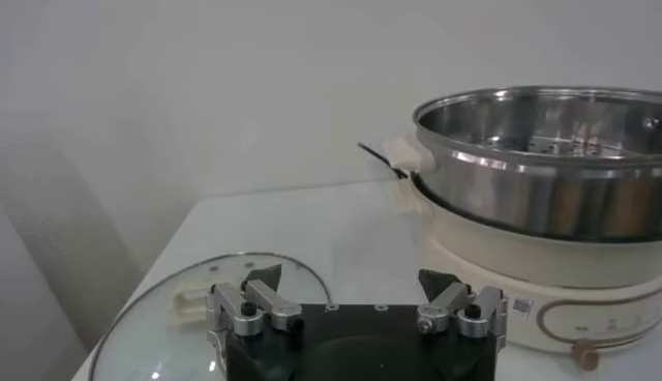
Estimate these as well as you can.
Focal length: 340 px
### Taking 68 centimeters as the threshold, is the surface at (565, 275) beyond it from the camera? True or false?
false

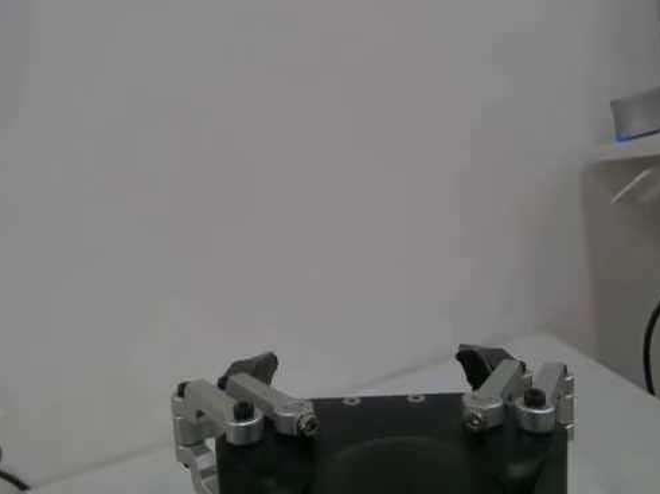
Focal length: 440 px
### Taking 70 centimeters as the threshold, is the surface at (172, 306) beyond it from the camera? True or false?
false

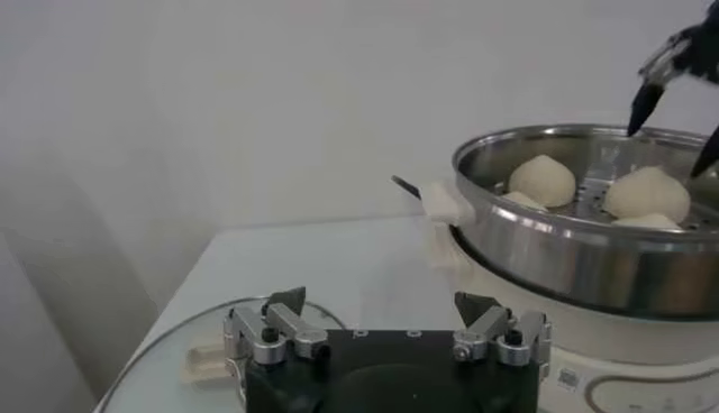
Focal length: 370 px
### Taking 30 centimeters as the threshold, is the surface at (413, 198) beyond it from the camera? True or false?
true

